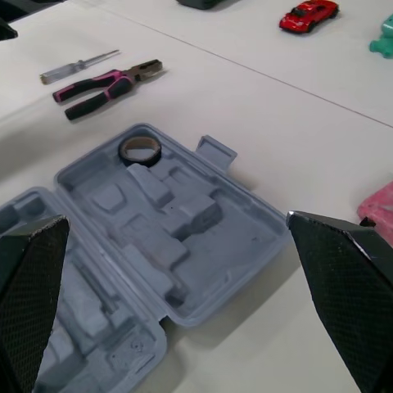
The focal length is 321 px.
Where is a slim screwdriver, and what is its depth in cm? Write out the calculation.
Pixel: (76, 68)
Edges: (40, 80), (119, 50)
Size in pixels = sqrt((119 - 40)^2 + (80 - 50)^2) = 85 px
Physical size: about 13.2 cm
Depth = focal length * physical size / size in pixels = 321 * 13.2 / 85 = 49.8 cm
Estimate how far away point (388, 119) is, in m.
0.331
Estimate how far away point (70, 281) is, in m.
0.248
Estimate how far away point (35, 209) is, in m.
0.309
